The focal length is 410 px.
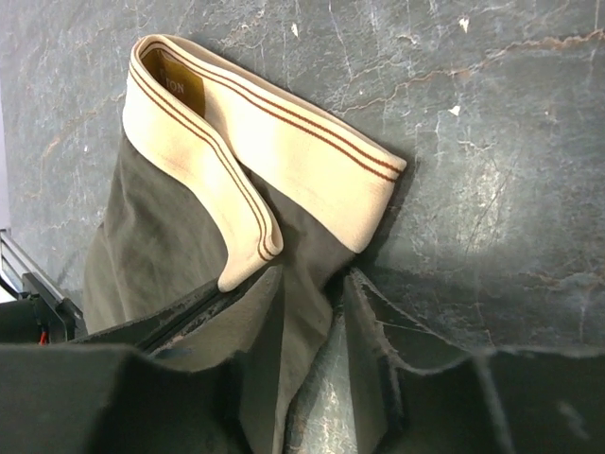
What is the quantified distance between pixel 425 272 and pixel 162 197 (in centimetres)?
14.6

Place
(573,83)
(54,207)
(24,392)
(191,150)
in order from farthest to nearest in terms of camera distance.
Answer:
(54,207), (191,150), (573,83), (24,392)

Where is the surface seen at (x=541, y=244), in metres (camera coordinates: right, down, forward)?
(0.063, 0.005, 0.105)

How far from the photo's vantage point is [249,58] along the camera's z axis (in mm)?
187

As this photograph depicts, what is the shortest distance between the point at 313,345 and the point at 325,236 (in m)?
0.046

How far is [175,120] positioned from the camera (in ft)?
0.617

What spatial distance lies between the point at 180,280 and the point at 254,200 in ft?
0.260

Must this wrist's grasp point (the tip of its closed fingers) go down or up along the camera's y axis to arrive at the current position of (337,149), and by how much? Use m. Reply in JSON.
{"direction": "up", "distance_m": 0.045}

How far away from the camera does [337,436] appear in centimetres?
16.6

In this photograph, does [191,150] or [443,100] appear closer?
[443,100]

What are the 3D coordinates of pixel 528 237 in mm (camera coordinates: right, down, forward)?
(61, 3, 107)

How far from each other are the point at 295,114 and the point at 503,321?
10.1 centimetres

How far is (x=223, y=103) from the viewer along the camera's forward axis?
0.182m

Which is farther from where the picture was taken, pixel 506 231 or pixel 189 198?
pixel 189 198

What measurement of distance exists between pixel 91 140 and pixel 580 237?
35.8cm

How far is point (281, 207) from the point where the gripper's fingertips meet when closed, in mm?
34

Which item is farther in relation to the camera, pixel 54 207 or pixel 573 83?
pixel 54 207

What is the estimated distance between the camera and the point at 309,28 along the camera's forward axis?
0.520ft

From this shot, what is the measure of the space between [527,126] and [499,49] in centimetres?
2.3

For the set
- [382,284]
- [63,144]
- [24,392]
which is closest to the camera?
[24,392]

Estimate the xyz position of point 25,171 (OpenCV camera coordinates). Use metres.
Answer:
(-0.356, -0.071, 0.536)

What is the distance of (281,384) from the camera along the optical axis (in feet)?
0.581

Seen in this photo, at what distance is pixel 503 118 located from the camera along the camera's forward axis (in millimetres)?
109

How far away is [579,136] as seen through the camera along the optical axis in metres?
0.097

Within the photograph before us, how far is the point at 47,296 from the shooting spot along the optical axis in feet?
1.577

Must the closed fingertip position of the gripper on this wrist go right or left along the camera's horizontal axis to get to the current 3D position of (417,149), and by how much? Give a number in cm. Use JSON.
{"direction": "right", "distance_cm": 3.2}

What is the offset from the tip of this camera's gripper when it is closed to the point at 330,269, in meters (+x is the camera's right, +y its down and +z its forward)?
(0.006, -0.002, 0.003)
